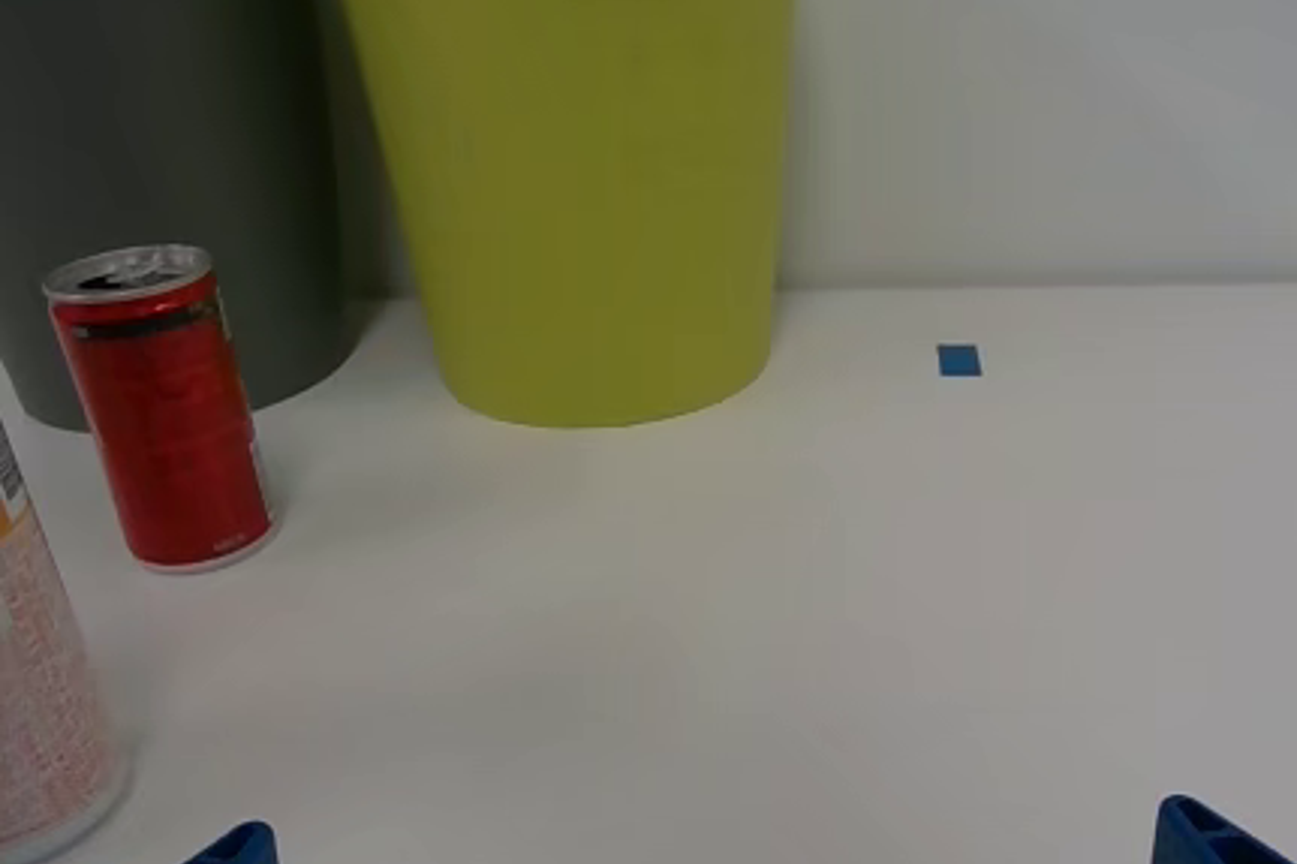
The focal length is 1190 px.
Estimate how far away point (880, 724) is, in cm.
33.7
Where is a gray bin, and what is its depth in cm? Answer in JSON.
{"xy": [142, 40], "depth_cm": 44.7}
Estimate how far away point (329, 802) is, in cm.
31.7
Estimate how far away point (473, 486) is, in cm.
47.1
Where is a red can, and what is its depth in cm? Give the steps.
Location: (151, 362)
Endpoints: (121, 252), (204, 569)
Span in the image = √((204 - 121)² + (569 - 252)²) = 328 px
True span ≈ 11.3 cm
Distance = focal length · true span / span in the image = 1190 · 11.3 / 328 = 41.0 cm
